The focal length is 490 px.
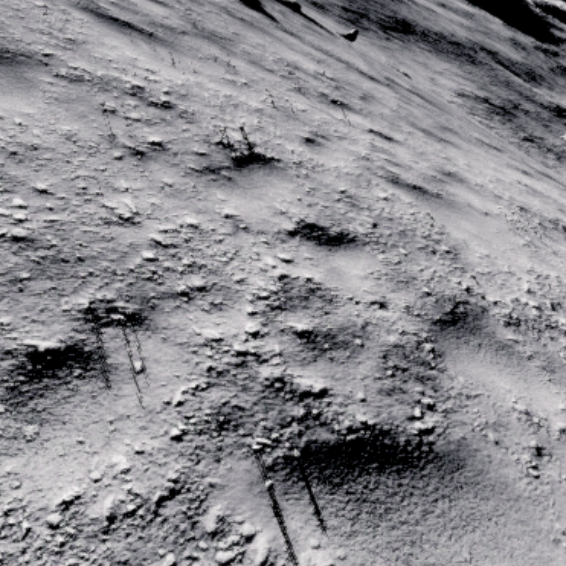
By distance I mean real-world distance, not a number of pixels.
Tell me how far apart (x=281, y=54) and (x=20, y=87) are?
592 cm

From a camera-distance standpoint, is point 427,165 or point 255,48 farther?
point 255,48

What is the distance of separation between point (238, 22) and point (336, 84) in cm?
220

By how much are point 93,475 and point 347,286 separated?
208 centimetres

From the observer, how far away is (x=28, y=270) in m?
2.28

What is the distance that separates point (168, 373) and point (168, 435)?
1.03 feet

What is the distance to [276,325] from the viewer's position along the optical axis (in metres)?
2.70

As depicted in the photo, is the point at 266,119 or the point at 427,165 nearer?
the point at 266,119

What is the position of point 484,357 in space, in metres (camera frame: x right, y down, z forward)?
(1.35, 0.50, 3.30)

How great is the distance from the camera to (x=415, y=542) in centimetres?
197

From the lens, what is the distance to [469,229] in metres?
5.33

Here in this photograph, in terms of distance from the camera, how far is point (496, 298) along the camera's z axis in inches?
163

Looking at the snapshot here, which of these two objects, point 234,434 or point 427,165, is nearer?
point 234,434

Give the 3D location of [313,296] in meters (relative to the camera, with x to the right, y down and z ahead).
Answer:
(0.19, 0.08, 3.06)

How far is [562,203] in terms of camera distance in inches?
375

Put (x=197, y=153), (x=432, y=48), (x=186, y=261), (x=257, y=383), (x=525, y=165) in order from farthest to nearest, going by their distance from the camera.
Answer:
(x=432, y=48) → (x=525, y=165) → (x=197, y=153) → (x=186, y=261) → (x=257, y=383)

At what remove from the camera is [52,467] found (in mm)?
1639

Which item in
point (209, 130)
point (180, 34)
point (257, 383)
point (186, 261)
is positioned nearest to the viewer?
point (257, 383)

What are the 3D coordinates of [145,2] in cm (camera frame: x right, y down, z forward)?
(-201, -412, 704)

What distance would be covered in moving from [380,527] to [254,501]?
536 mm

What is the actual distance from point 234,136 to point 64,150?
1689 mm

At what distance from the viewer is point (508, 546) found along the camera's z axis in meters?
2.14

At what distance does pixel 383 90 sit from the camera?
10577 mm
